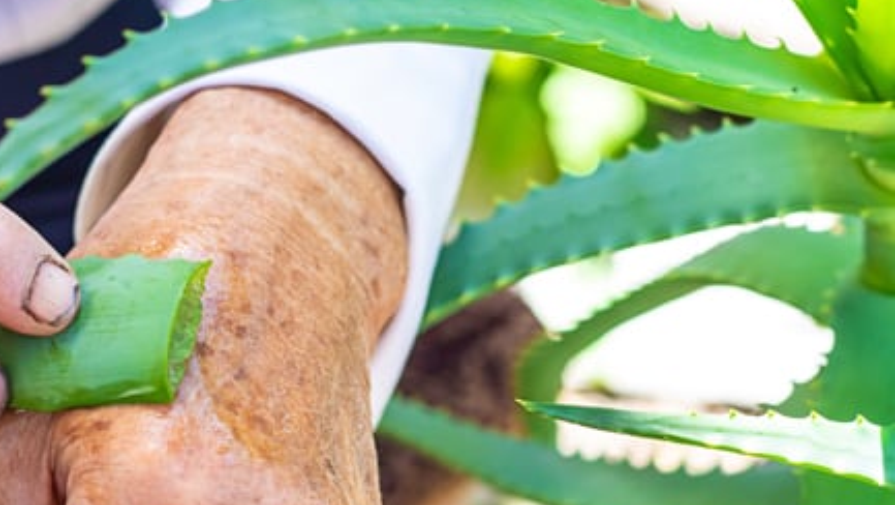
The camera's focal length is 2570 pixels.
What's the distance to the shirt cuff at column 337, row 81 from the camera position?
Approximately 60.4 cm
How much distance separates the camera from the cut aloe leaf piece at column 108, row 338?
Approximately 53.5 cm
Kindly provide the distance between the aloe vera leaf at column 654, row 205 and pixel column 856, row 152.
Approximately 4.6 cm
